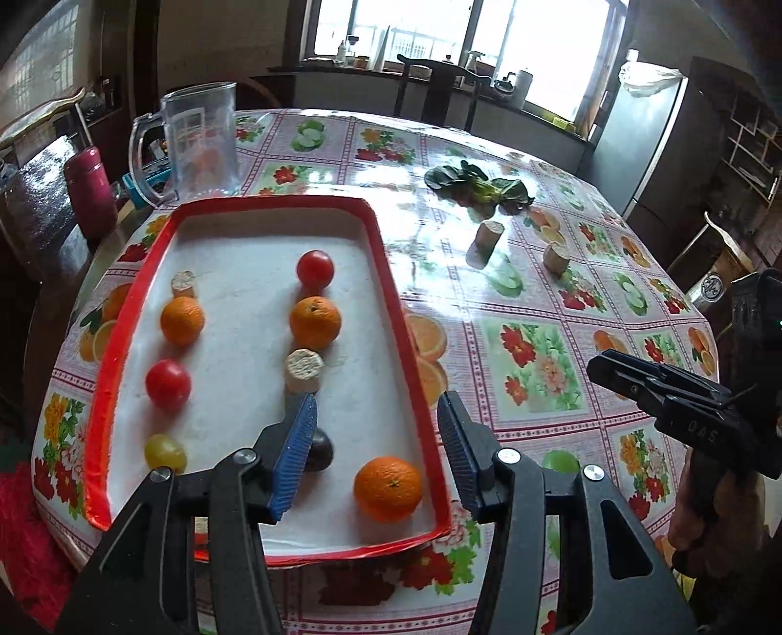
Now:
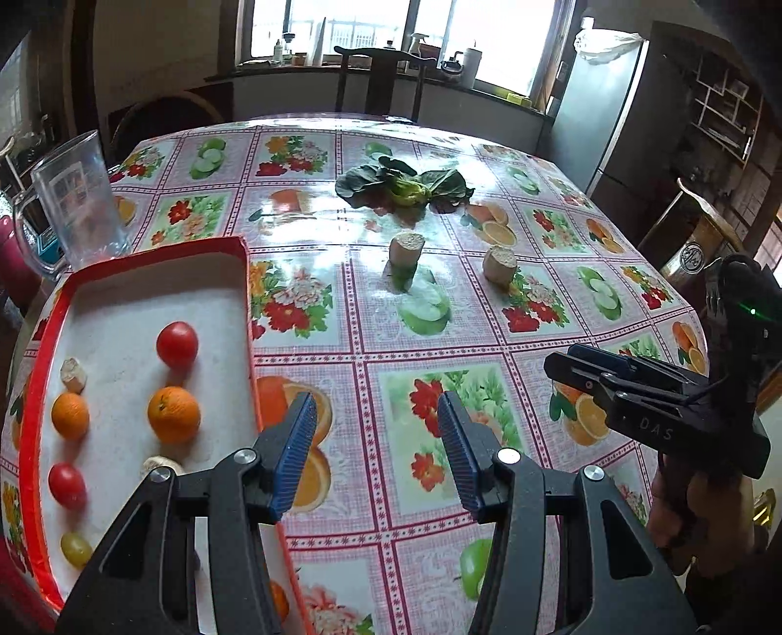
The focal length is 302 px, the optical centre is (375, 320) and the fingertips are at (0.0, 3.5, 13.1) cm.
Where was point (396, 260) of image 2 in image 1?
[482, 241]
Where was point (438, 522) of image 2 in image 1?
[525, 431]
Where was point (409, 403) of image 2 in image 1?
[500, 340]
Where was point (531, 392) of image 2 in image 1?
[581, 351]
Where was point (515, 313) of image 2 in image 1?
[567, 295]
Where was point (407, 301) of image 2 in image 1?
[492, 271]
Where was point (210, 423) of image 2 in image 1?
[345, 338]
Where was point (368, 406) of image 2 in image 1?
[472, 336]
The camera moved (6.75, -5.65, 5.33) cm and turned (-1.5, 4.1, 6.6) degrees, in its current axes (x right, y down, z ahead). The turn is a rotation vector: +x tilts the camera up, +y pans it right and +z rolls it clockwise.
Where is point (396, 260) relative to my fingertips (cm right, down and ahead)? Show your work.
Match in image 1: (482, 241)
Lens distortion: too large to triangulate
Depth ≈ 27.2 cm
Right of the camera = (x − centre x) × depth ÷ focal length = (396 − 375) × 27.2 ÷ 302 = 1.9 cm
Down from the camera = (y − centre y) × depth ÷ focal length = (260 − 320) × 27.2 ÷ 302 = -5.4 cm
From the fingertips = (right, down, depth) − fingertips = (1.9, -5.4, 27.2) − (0.0, 3.5, 13.1) = (1.9, -8.9, 14.1) cm
Is that point where the fingertips would close? no
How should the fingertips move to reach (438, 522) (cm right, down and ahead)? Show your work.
Match in image 1: (525, 431)
Lens distortion: too large to triangulate
Depth ≈ 14.7 cm
Right of the camera ≈ 3.7 cm
Down from the camera ≈ 12.0 cm
From the fingertips = (right, down, depth) − fingertips = (3.7, 12.0, 14.7) − (0.0, 3.5, 13.1) = (3.7, 8.5, 1.6) cm
Is that point where the fingertips would close? no
